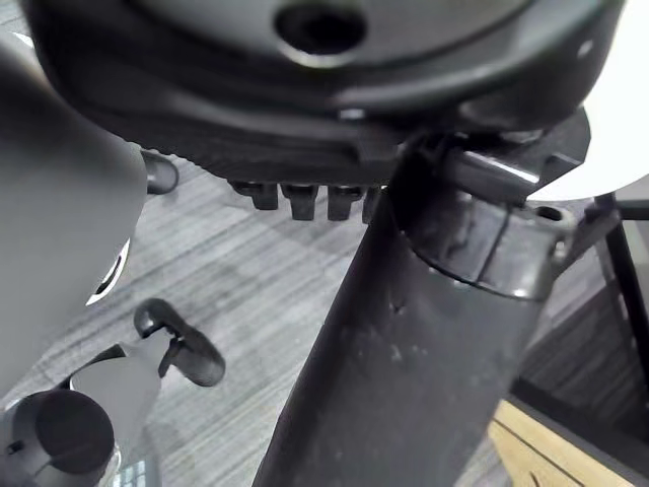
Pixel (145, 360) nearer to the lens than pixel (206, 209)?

yes

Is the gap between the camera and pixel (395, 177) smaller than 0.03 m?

no

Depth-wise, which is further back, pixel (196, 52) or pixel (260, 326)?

pixel (260, 326)

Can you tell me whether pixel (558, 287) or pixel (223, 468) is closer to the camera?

pixel (223, 468)

